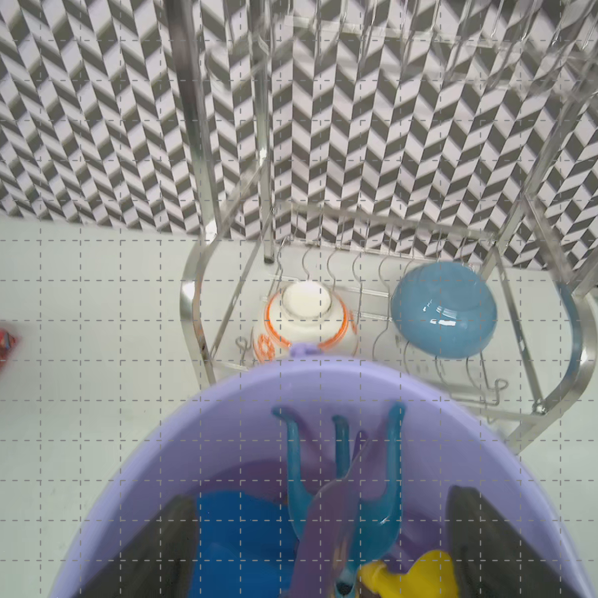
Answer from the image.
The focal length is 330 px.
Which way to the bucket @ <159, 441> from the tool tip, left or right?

I'd say left.

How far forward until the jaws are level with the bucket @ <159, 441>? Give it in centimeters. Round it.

Something like 4 cm.

